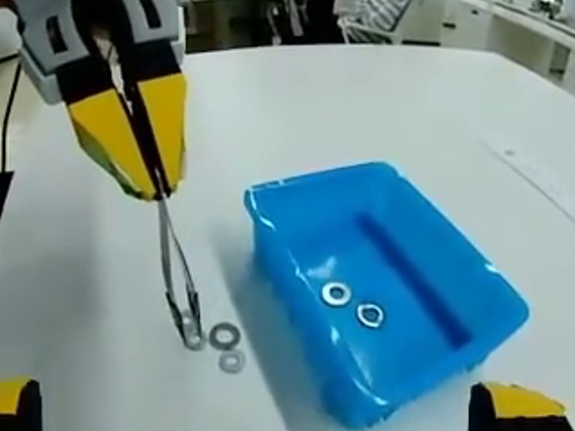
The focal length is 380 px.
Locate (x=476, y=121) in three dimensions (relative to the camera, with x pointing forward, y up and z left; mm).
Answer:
(520, 142, -291)

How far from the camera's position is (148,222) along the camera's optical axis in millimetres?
303

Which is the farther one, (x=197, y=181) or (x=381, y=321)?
(x=197, y=181)

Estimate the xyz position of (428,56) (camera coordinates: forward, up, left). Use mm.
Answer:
(799, 370, -335)

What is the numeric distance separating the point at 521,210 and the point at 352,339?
0.260 m

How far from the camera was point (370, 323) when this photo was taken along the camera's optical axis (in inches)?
9.33

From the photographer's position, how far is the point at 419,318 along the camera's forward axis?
0.245 metres

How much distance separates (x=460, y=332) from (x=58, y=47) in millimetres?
284

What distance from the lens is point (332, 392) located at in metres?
0.194

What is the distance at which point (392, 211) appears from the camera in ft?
0.972

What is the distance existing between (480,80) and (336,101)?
16.23 inches

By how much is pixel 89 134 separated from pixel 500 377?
0.271 m

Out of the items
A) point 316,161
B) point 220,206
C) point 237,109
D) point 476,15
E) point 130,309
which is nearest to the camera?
point 130,309

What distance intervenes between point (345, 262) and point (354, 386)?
13.2 centimetres

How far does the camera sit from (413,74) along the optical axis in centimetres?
66.5

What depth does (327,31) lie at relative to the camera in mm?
2136

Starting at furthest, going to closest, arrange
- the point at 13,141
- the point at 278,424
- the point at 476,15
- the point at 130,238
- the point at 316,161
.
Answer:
the point at 476,15 → the point at 13,141 → the point at 316,161 → the point at 130,238 → the point at 278,424

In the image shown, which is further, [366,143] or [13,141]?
[13,141]

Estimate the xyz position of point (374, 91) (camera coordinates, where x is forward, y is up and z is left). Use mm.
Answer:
(568, 195, -138)

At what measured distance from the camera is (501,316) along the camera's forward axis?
203 millimetres

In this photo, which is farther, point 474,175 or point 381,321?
point 474,175

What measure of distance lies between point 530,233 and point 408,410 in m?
0.237

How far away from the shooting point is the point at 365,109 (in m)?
0.509
